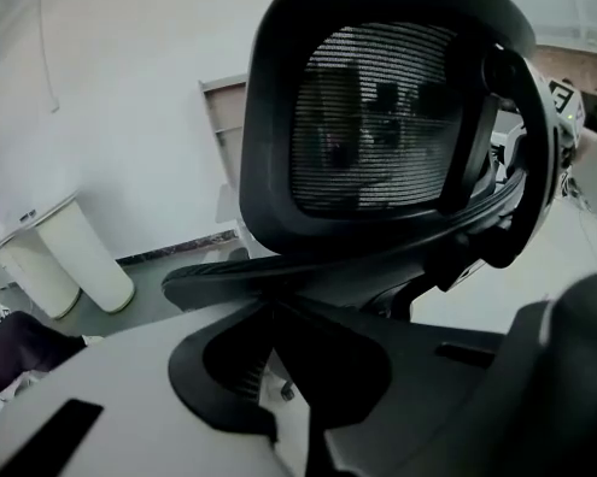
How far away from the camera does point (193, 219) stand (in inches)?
43.90

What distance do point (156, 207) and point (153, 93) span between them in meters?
0.721

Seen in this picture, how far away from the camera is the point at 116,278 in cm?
81.6

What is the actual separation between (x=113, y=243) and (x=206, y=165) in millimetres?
1007

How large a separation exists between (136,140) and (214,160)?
1.617ft

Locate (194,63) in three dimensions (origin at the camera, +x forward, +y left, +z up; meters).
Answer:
(0.576, 0.516, 0.903)

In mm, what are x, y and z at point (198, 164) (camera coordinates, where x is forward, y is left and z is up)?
(916, 593, 433)

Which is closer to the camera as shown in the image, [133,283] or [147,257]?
[133,283]

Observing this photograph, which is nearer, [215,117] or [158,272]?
[215,117]

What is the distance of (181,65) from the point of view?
0.558 m

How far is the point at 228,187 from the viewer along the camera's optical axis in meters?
0.989

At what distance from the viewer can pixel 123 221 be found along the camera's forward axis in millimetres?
929

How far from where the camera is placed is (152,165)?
815 millimetres

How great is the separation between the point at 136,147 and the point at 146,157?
0.277ft

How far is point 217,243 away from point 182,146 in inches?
28.56

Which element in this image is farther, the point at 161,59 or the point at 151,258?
the point at 151,258

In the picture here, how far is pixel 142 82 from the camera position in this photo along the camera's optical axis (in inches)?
20.64

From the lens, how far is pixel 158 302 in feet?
2.964

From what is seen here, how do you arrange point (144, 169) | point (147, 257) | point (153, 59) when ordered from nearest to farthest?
point (153, 59) < point (144, 169) < point (147, 257)

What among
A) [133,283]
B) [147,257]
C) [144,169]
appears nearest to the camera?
[144,169]

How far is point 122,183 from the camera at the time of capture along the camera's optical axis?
2.603 feet

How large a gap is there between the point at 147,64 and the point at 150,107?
0.251 meters

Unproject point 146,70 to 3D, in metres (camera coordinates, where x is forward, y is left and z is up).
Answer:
(0.493, 0.780, 0.866)
